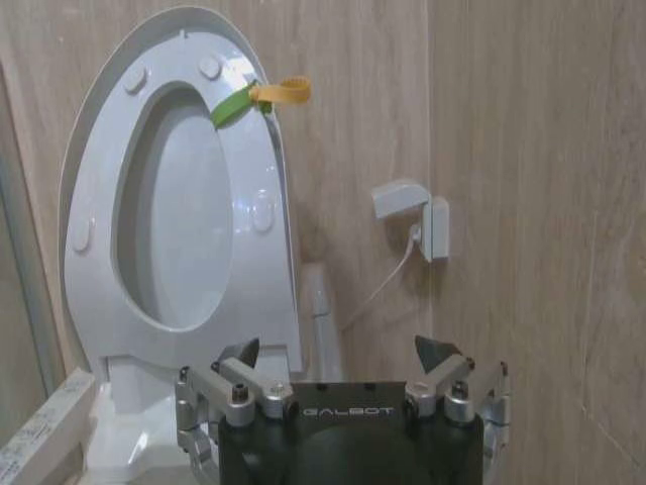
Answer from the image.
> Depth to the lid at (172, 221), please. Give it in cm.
58.0 cm
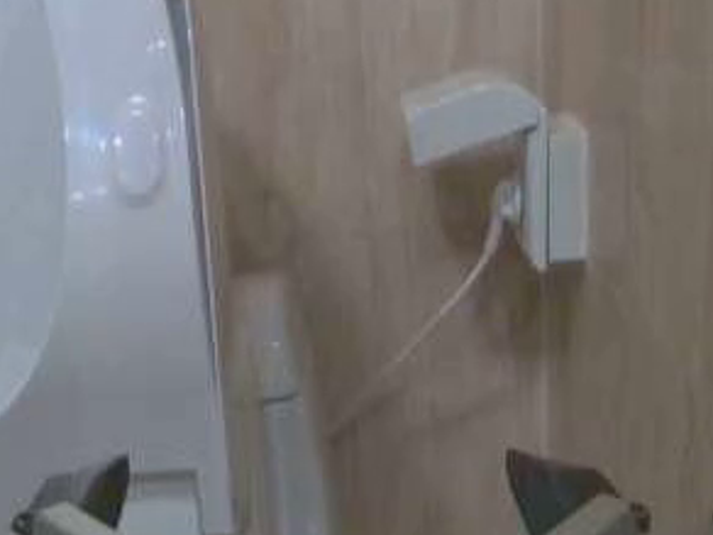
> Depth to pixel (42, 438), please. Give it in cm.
48.2 cm
